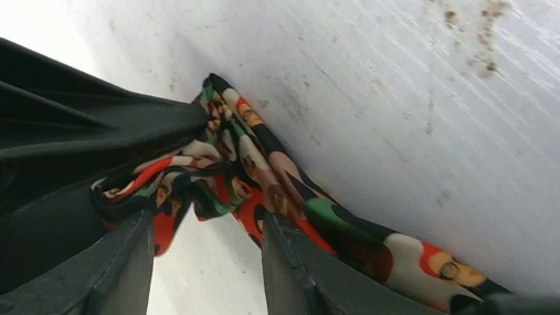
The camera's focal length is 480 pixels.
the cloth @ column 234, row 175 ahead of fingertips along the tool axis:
1 in
